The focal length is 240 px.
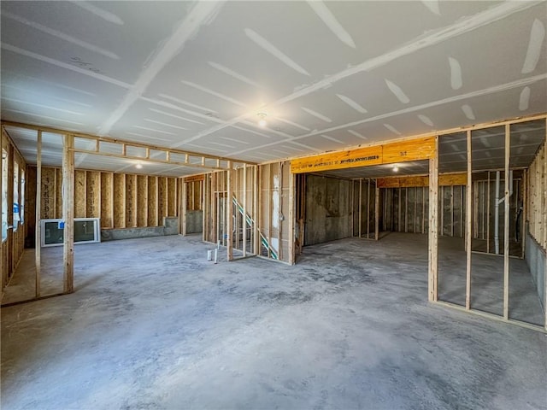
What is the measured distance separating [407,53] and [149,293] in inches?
187

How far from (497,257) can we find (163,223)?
12294mm

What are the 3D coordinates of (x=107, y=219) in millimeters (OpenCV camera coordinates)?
(-6597, 594, 9648)

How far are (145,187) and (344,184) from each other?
860 cm

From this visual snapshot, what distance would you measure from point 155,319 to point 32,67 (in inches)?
119

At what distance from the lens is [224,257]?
6922 millimetres

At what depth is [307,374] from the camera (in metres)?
2.21

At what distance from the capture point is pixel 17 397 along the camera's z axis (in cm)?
192

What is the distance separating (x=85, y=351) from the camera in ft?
8.32

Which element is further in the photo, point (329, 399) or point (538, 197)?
point (538, 197)

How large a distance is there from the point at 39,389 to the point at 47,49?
2.76 meters

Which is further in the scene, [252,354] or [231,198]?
[231,198]

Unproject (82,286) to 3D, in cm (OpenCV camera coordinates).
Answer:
(-349, 149, 444)

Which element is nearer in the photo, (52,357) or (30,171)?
(52,357)

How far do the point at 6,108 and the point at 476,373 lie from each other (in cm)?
612

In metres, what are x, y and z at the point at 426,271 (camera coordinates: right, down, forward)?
(3.55, 1.54, 5.66)

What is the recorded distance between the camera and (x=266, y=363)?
2357 mm

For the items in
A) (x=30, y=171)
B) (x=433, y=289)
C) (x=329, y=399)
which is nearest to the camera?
(x=329, y=399)

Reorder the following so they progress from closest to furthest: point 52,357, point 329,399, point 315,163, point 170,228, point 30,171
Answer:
point 329,399 < point 52,357 < point 315,163 < point 30,171 < point 170,228

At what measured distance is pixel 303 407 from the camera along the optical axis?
6.08 feet

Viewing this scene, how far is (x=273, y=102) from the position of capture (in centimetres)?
285

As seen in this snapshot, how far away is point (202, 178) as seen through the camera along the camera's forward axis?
400 inches

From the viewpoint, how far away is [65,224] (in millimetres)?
4000
